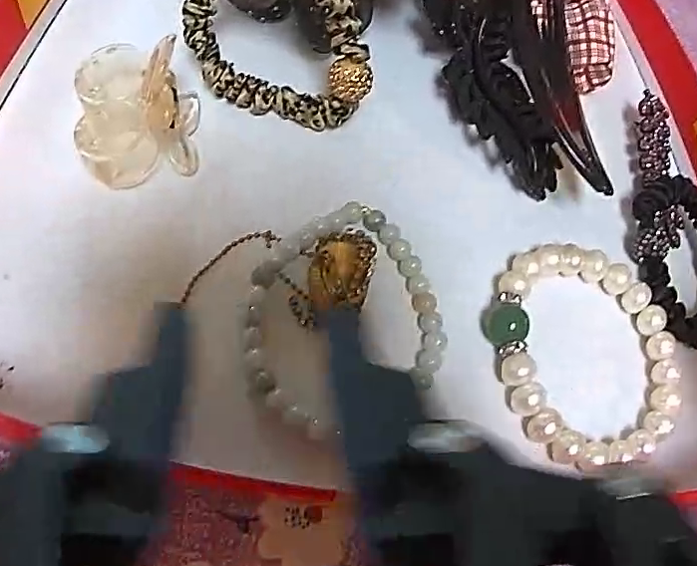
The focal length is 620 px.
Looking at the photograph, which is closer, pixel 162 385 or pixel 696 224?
pixel 162 385

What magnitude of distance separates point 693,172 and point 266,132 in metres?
0.174

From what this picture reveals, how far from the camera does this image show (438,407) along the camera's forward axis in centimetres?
15.5

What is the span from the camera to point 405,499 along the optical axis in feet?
0.260

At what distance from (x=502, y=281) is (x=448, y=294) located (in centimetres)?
1.6

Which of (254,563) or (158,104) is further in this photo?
(158,104)

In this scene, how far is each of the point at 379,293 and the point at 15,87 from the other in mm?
132

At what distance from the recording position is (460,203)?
0.617 feet

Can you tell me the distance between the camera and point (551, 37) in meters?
0.195

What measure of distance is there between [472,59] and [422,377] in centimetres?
10.8

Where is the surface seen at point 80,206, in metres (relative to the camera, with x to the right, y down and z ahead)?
(-0.074, -0.020, 0.157)

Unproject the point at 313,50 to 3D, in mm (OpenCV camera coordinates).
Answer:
(-11, -81, 203)

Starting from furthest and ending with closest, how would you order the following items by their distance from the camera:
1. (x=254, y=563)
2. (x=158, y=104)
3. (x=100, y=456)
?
(x=158, y=104) > (x=254, y=563) > (x=100, y=456)

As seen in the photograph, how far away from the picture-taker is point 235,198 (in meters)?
0.170

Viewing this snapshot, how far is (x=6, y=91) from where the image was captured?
0.166m

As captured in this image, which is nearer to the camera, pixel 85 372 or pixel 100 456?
pixel 100 456

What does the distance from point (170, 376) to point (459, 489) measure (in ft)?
0.165

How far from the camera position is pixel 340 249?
161 mm

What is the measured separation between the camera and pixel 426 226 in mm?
181

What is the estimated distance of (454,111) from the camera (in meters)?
0.206

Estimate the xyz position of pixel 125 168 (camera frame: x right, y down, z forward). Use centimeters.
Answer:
(-6.2, -3.1, 16.0)

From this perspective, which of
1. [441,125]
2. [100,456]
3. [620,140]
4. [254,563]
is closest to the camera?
[100,456]
